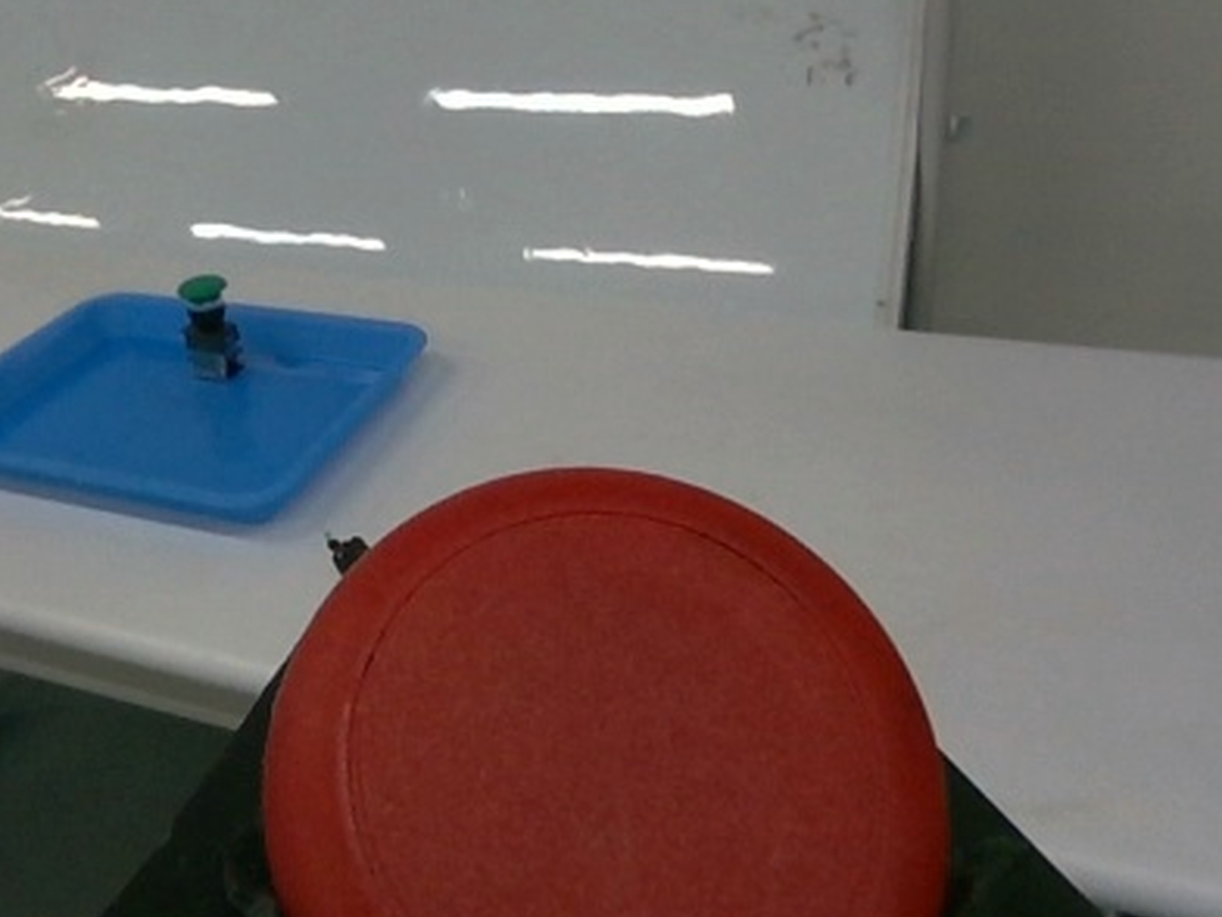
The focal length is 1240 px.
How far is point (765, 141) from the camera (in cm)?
102.0
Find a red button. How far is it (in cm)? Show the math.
Location: (606, 771)
Opposite edges: (266, 765), (939, 765)
Apparent span = 939 - 266 = 673 px
Actual span ≈ 3.8 cm
Distance from the camera = focal length · actual span / apparent span = 1240 · 3.8 / 673 = 7.0 cm
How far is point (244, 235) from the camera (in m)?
1.223
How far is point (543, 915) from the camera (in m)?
0.064
